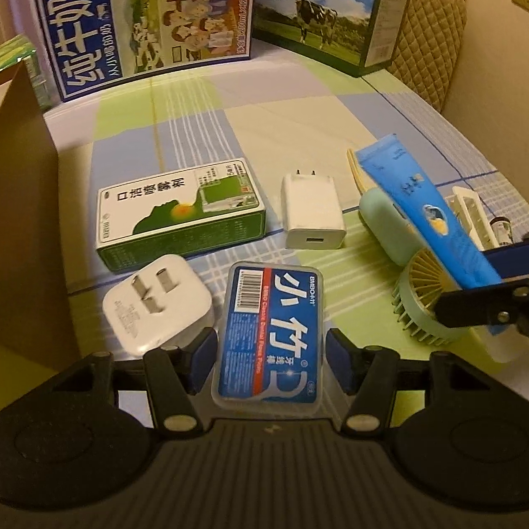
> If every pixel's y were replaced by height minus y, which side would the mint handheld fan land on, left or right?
right
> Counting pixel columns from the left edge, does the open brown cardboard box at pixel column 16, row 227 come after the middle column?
no
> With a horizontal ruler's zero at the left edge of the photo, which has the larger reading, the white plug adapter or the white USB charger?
the white USB charger
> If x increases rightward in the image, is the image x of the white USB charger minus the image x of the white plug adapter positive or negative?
positive
